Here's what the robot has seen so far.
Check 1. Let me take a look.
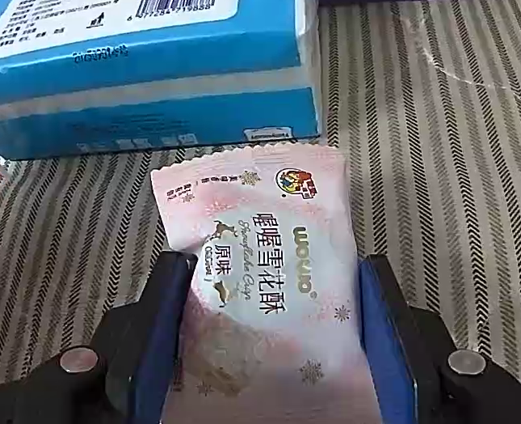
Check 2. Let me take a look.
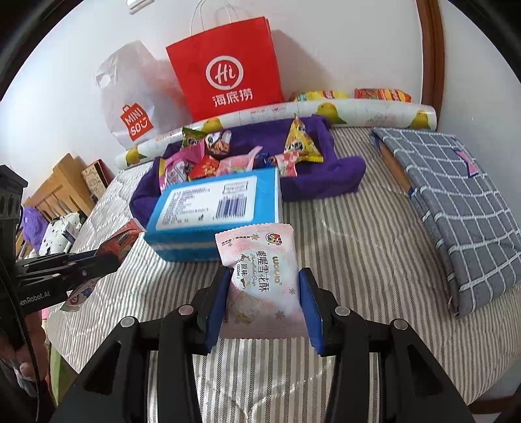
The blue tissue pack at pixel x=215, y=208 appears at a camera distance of 19.8 cm.
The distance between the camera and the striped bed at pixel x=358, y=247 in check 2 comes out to 20.4 cm.
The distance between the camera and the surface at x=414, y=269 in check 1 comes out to 15.8 cm.
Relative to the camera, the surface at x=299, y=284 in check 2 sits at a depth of 10.9 cm.
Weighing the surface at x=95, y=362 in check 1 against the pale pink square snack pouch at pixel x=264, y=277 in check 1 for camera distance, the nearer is the surface at x=95, y=362 in check 1.
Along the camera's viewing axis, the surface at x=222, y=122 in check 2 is 38.4 cm out.
